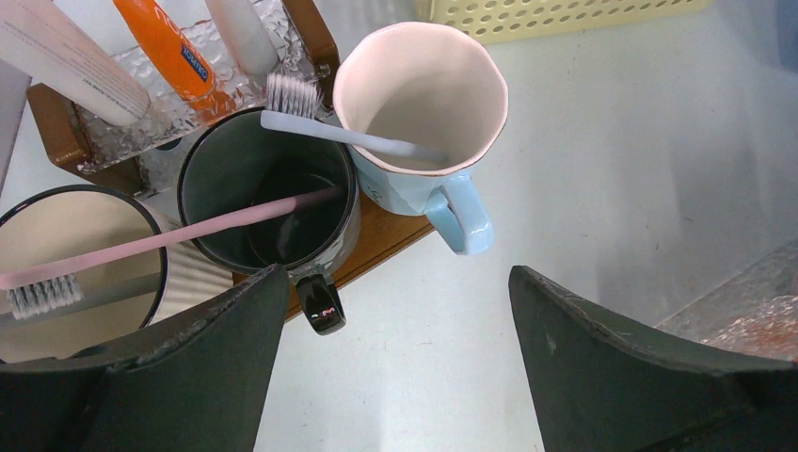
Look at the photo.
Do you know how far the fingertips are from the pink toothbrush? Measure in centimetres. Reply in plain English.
Measured at the fingertips, my distance to the pink toothbrush is 13.0 cm.
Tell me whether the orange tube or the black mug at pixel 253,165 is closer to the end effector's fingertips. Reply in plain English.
Given the orange tube and the black mug at pixel 253,165, the closer one to the gripper is the black mug.
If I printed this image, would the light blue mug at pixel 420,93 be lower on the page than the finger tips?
No.
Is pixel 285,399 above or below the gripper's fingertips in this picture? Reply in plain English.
In the picture, pixel 285,399 is below the gripper's fingertips.
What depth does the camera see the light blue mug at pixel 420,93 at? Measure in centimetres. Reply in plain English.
The light blue mug at pixel 420,93 has a depth from the camera of 24.1 cm.
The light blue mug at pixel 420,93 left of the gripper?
no
